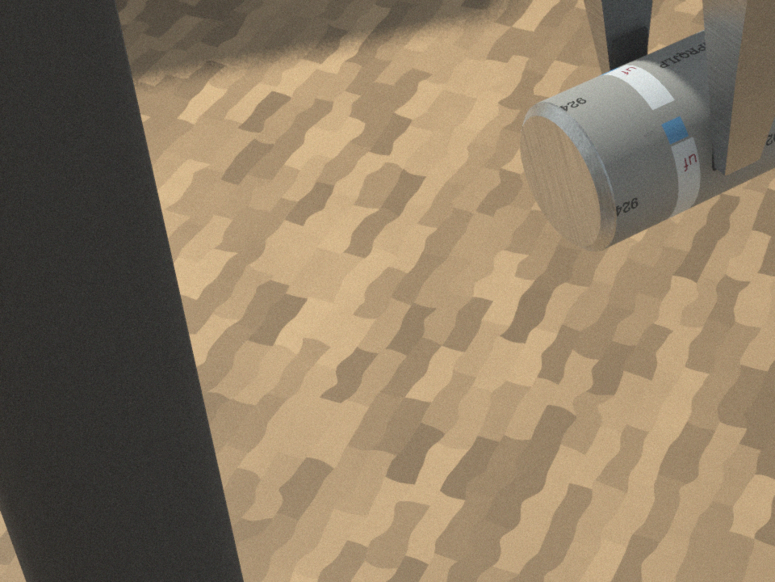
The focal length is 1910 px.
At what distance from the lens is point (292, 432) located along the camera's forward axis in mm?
1118

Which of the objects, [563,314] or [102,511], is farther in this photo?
[563,314]

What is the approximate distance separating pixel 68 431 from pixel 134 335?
1.22 inches

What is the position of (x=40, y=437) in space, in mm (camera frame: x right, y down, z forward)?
(-85, 36, 468)

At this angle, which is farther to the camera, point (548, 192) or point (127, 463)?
point (548, 192)

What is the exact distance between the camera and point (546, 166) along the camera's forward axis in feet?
2.587

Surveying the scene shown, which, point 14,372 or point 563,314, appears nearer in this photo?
point 14,372

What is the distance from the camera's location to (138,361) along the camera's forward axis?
0.462 meters

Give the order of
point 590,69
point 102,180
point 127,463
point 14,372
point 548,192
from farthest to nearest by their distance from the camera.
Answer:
1. point 590,69
2. point 548,192
3. point 127,463
4. point 14,372
5. point 102,180

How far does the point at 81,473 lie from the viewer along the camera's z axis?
1.569ft

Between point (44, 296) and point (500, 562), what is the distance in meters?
0.642

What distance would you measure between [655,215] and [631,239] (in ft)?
1.639

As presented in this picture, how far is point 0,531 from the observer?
1050 millimetres

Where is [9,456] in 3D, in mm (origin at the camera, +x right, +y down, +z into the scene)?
(-95, 42, 480)

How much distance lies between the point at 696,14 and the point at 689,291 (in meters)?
0.356

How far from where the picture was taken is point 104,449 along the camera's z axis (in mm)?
474

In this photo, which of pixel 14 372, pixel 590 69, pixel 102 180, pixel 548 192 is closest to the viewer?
pixel 102 180

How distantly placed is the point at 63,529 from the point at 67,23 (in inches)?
6.25

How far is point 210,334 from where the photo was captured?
3.891 feet

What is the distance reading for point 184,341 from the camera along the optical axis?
0.483 m

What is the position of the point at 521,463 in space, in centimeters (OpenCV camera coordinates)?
(7.7, 10.0, 110.2)

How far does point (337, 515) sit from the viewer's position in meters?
1.066

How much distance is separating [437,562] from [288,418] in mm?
143
